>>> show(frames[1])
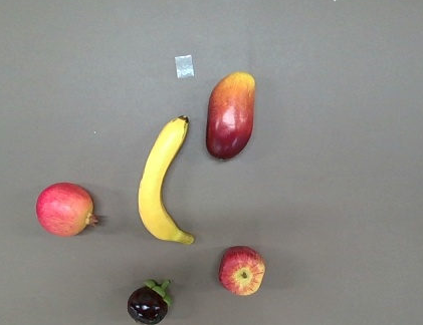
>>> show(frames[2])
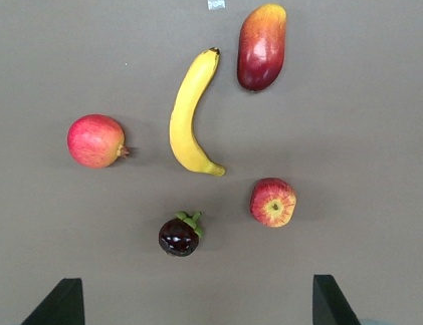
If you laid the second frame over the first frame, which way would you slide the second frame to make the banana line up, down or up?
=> Down.
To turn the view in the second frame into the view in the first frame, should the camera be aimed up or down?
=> Up.
